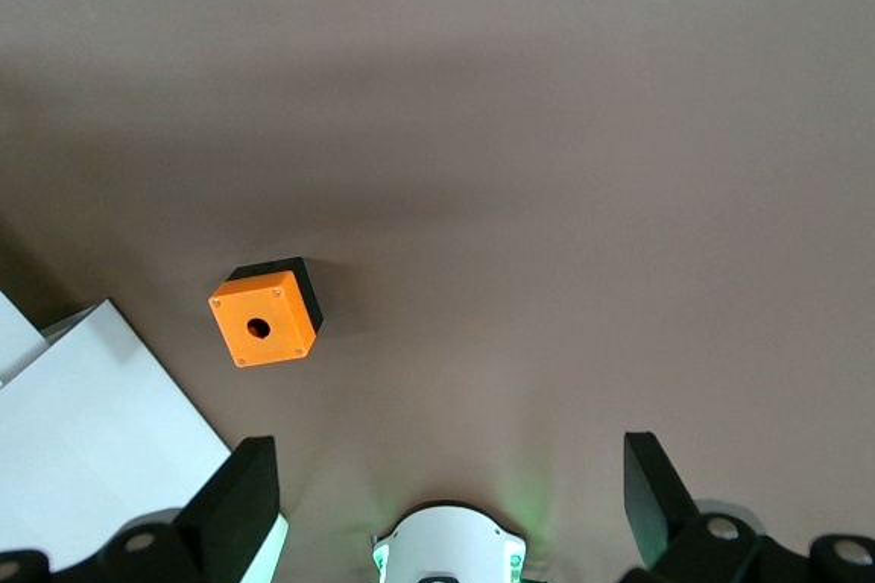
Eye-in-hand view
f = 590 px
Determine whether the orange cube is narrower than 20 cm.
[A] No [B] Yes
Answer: B
